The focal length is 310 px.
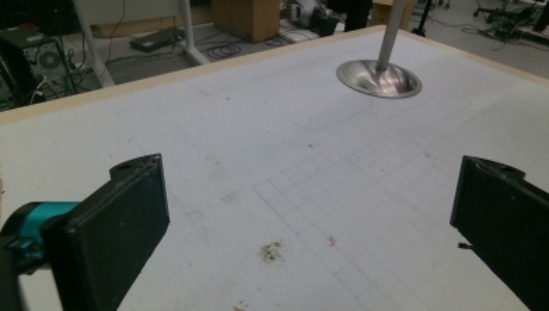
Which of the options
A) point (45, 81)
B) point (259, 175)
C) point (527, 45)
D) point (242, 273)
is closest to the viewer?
point (242, 273)

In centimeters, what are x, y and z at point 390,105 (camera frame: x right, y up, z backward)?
(17.9, 7.7, -46.6)

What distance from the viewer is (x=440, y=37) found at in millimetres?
2674

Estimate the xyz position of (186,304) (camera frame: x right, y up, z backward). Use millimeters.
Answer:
(-65, -110, -227)

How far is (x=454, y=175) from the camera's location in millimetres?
349

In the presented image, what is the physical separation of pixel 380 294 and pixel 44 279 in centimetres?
26.0

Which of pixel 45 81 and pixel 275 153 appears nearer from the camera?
pixel 275 153

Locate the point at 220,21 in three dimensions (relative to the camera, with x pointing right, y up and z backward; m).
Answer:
(-0.431, 1.073, -2.422)

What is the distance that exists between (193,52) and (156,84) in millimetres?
1627

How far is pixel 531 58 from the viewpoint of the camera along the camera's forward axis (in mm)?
2418

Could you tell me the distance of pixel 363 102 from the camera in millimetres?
470

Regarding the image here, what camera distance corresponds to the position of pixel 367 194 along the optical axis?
1.052ft

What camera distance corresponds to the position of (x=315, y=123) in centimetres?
41.7

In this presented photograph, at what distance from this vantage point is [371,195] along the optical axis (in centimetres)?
32.0

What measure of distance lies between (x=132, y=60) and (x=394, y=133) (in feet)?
6.514

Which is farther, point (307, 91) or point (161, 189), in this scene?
point (307, 91)

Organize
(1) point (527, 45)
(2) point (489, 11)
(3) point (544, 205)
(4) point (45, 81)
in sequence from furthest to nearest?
(2) point (489, 11) → (1) point (527, 45) → (4) point (45, 81) → (3) point (544, 205)

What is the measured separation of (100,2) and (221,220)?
184.9 cm

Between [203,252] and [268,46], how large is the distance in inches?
85.77

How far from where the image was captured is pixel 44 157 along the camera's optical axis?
340 mm

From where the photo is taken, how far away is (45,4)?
2.055 m

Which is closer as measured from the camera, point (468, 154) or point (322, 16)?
point (468, 154)

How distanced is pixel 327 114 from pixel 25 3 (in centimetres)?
250.4
